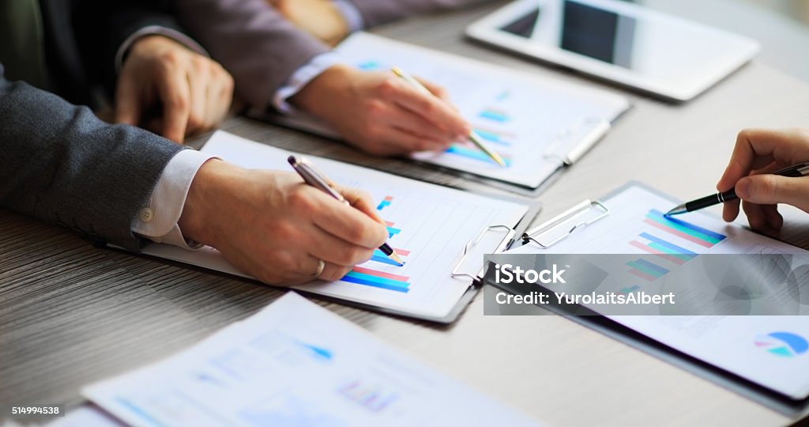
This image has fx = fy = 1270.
What's the camera depth reading for the clipboard at x=407, y=232? A rough figure will do. Answer: About 88 cm.
The white shirt cuff at x=170, y=201 and the spot at pixel x=276, y=103: which one is nearer to the camera? Answer: The white shirt cuff at x=170, y=201.
Length of the straight line joining the black pen at x=331, y=191 and the spot at pixel x=667, y=203? A rough figure will do. Answer: About 25 cm.
Report the depth value at the spot at pixel x=667, y=203. A rough figure will do. Answer: About 91 cm.
Where along the depth axis is the metal clipboard clip at x=566, y=224, counting from the camera? A rough figure will do. Answer: About 89 cm.
Camera-wise, the spot at pixel x=696, y=174 or the black pen at x=331, y=191, which is closer? Answer: The black pen at x=331, y=191.
